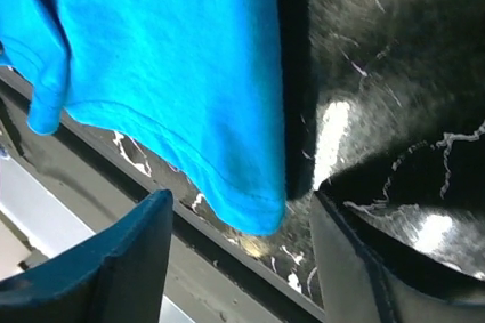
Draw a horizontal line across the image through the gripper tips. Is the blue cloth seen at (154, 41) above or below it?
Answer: above
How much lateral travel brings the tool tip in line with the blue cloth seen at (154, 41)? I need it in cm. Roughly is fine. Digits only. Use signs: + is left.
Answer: +3
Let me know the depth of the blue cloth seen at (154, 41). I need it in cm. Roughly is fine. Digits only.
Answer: 14
